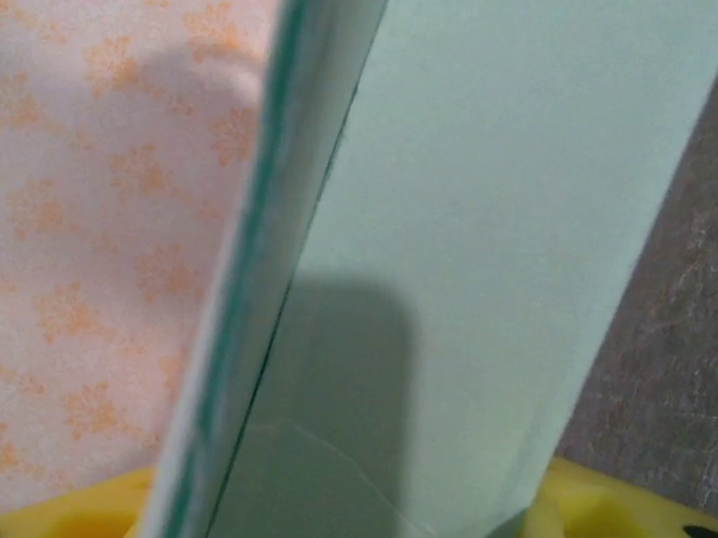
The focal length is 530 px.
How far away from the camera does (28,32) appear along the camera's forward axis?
42.9cm

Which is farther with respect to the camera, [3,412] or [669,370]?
[3,412]

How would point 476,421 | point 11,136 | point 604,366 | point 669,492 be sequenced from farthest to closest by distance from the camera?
1. point 11,136
2. point 604,366
3. point 669,492
4. point 476,421

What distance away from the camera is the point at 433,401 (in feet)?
0.222

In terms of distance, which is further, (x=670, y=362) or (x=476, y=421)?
(x=670, y=362)

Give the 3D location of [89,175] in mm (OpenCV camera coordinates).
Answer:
(-240, -84, 452)

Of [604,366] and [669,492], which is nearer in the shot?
[669,492]

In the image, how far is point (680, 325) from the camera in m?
0.294

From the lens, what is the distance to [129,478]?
0.077 metres

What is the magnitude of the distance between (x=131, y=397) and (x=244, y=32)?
13.78 inches

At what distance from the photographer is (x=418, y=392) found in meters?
0.067

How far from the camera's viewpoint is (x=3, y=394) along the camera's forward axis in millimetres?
450

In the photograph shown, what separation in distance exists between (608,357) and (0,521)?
0.334 metres

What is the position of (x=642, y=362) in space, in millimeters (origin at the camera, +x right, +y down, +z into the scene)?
(161, 54, 305)

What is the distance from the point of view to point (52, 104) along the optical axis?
0.440 meters

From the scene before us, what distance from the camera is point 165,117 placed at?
461 millimetres

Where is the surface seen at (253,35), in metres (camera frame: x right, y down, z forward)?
(-0.096, -0.212, 0.471)

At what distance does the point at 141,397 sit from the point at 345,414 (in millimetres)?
465

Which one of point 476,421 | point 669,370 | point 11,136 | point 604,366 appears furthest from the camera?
point 11,136

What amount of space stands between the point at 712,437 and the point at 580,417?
0.281ft

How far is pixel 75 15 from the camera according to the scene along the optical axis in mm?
436

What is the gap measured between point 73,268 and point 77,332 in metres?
0.058
